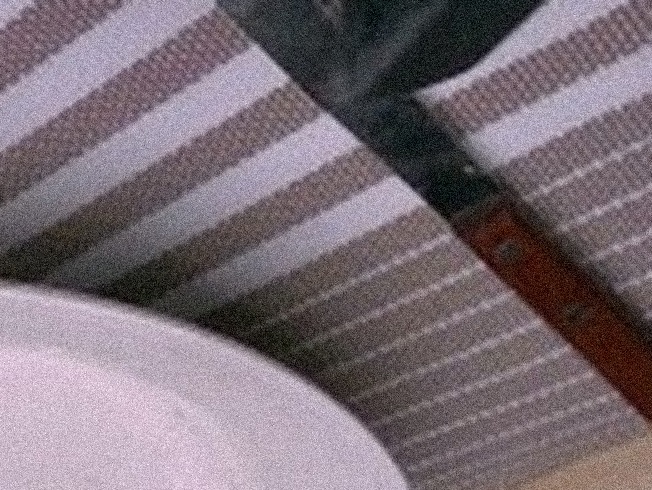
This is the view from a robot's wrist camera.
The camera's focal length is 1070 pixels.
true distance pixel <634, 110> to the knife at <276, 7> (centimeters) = 7.3
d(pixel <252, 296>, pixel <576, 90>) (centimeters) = 8.3
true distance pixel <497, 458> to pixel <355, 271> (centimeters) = 8.7
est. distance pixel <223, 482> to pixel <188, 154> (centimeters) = 10.4
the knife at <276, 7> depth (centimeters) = 19.2
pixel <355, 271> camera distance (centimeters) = 24.9
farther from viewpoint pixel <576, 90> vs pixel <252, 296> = pixel <252, 296>
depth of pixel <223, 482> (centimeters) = 28.5
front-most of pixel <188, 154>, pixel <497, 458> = pixel <188, 154>
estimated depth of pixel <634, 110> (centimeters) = 22.2
